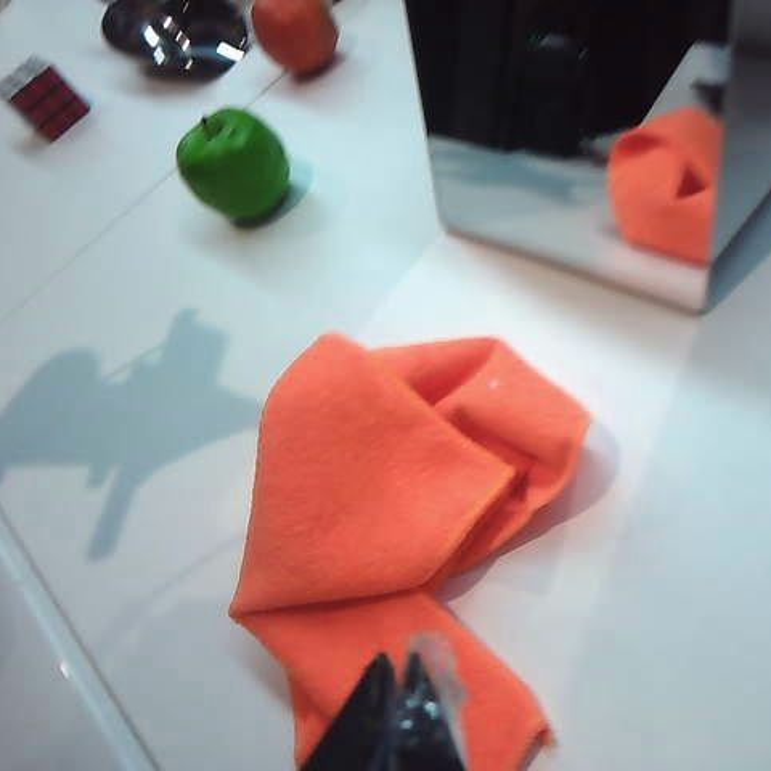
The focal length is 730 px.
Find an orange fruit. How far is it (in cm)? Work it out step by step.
Position in the image: (296, 29)
Opposite edges: (257, 40), (338, 40)
Apparent span = 338 − 257 = 81 px
Physical span ≈ 7.1 cm
Depth = focal length × physical span ÷ apparent span = 730 × 7.1 ÷ 81 = 64.0 cm
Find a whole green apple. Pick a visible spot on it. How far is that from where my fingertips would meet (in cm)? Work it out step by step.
Where the fingertips would meet: at (401, 667), depth ≈ 9.6 cm
Whole green apple: at (233, 166), depth ≈ 53.6 cm
Ahead = object depth − fingertip depth = 53.6 − 9.6 = 44.0 cm
Right of the fingertips ≈ -16.4 cm
Down from the fingertips ≈ -19.6 cm
Total distance = √(ahead² + right² + down²) = √(44.0² + (-16.4)² + (-19.6)²) = 50.9 cm
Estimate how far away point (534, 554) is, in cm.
35.7
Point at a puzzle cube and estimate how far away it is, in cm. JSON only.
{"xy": [48, 97], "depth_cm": 76.6}
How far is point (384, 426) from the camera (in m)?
0.353
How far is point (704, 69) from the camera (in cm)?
31.8
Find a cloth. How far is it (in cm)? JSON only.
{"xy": [399, 466], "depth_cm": 35.3}
